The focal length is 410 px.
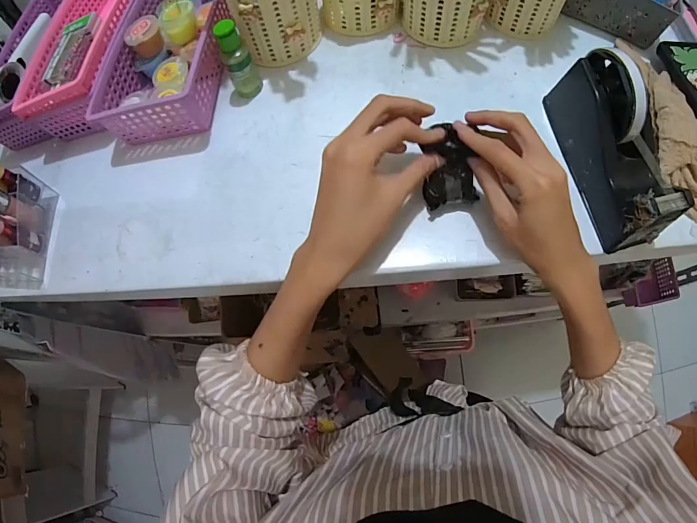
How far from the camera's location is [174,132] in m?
0.348

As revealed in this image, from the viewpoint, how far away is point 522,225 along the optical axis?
0.256 metres

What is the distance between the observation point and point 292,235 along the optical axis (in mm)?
327

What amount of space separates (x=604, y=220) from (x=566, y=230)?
0.069 m

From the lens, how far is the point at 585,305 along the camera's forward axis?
266 mm

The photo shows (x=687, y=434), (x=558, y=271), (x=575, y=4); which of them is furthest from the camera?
(x=687, y=434)

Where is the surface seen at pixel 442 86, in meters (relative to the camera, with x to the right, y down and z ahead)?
(0.081, -0.162, 0.346)

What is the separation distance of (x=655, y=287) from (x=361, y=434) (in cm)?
66.5

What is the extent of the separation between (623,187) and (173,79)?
40.6cm

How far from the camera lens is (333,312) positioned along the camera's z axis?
62.0 cm

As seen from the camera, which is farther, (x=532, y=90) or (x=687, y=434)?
(x=687, y=434)

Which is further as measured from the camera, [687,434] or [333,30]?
[687,434]

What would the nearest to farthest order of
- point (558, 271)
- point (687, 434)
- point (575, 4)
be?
1. point (558, 271)
2. point (575, 4)
3. point (687, 434)

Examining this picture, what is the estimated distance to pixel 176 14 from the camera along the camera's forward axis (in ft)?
1.047

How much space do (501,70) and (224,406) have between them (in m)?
0.387

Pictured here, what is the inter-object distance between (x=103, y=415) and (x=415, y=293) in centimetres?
125.2

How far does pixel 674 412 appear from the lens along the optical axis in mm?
1146

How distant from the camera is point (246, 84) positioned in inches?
14.04

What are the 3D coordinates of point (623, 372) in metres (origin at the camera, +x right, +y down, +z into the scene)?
(0.224, 0.097, 0.276)

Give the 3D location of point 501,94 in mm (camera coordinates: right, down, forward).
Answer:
(137, -156, 338)

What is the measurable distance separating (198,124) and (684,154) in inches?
18.03

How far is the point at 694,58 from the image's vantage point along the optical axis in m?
0.285
